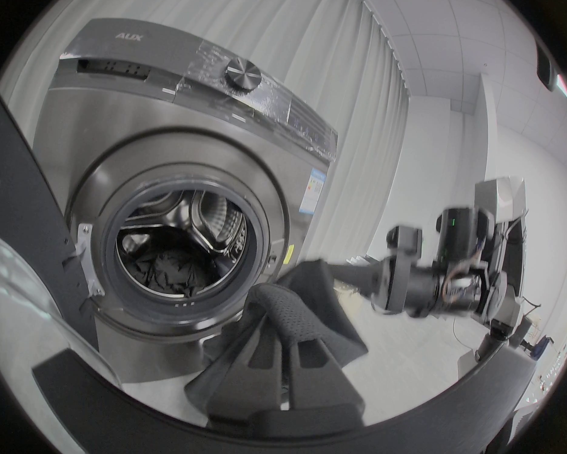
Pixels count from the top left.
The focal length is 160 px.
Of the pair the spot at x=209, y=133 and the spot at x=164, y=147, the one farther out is the spot at x=209, y=133.
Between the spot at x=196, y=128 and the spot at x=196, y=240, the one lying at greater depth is the spot at x=196, y=240.
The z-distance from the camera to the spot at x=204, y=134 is 203 mm.
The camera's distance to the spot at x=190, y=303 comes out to 344 mm.
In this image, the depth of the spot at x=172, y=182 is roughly 199 mm.
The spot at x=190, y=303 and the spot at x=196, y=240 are 258 mm apart.
